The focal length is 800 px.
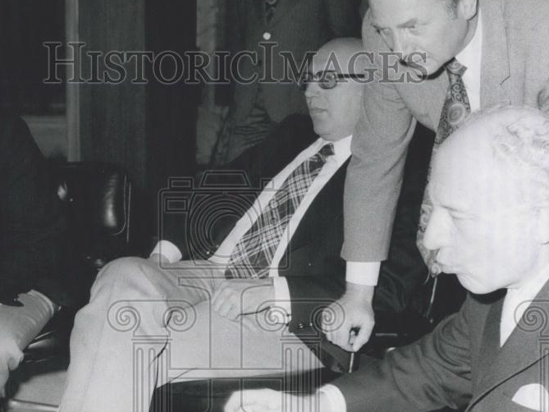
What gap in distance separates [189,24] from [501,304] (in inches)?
48.7

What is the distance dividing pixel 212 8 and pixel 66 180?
69 cm

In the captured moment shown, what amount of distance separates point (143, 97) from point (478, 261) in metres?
1.25

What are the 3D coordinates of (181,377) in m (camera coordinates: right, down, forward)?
(-0.26, 0.49, 2.27)

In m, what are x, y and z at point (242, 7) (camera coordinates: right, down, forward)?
(-0.09, -0.57, 2.32)

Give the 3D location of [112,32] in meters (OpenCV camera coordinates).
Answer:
(-0.47, -0.50, 2.32)

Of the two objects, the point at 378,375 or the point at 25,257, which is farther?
the point at 25,257

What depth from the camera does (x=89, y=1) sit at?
2.33m

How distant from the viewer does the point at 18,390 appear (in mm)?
2493

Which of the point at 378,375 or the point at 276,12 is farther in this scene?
the point at 276,12

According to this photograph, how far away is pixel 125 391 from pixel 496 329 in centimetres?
109

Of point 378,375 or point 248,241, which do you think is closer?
point 378,375

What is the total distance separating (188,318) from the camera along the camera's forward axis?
2.32 m

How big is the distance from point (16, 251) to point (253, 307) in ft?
2.42

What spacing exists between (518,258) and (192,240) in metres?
1.16

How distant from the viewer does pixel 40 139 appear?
240 centimetres

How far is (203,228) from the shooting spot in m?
2.36

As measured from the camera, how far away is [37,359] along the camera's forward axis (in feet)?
7.82

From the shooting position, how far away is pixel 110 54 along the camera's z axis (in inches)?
90.8

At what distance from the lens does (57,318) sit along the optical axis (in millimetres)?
2407

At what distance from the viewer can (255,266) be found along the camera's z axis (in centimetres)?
238
